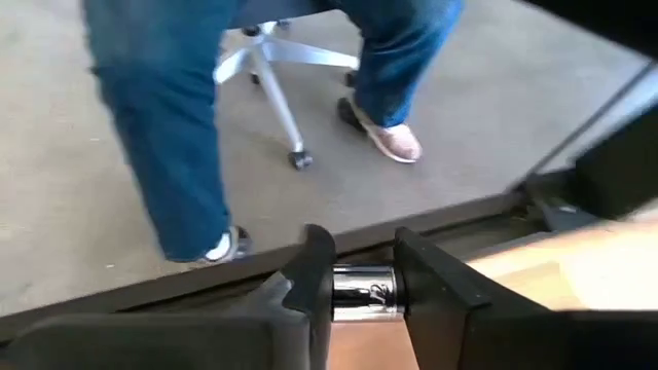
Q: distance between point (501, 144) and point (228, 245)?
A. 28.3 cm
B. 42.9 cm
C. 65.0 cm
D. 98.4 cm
D
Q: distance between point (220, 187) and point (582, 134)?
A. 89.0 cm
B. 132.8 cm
B
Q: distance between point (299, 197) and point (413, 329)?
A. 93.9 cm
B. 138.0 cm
A
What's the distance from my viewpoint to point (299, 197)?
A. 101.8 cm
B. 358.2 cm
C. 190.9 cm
A
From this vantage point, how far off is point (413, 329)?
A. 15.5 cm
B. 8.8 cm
B
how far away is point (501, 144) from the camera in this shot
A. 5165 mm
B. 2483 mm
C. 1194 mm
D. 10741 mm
C
